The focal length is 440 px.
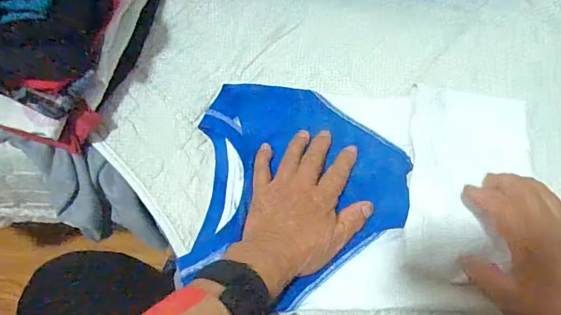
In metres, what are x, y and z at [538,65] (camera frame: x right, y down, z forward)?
(0.292, -0.103, 0.486)

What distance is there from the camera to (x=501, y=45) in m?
0.500

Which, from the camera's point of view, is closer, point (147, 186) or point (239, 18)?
point (147, 186)

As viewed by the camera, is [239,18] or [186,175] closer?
[186,175]

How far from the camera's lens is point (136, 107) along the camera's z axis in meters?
0.503

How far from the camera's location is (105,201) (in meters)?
0.519

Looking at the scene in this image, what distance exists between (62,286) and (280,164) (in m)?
0.229

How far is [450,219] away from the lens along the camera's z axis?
1.321 ft

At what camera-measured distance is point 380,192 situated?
422mm

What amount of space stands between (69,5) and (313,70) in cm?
25.7

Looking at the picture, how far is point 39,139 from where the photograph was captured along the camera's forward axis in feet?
1.515

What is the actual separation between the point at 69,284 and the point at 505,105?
1.532 feet

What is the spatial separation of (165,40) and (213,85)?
0.318 ft

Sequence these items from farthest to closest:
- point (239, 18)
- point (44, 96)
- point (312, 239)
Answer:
1. point (239, 18)
2. point (44, 96)
3. point (312, 239)

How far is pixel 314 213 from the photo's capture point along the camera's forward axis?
393 millimetres

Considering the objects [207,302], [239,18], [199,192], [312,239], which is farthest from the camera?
[239,18]

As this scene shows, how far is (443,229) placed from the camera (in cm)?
39.8

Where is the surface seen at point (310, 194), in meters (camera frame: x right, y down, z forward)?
(0.028, 0.034, 0.407)

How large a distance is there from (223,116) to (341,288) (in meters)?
0.214

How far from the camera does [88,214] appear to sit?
0.517 meters

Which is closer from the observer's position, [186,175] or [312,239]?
[312,239]

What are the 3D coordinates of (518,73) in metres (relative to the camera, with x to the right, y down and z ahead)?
(0.264, -0.093, 0.479)

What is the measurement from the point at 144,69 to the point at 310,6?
0.699 ft
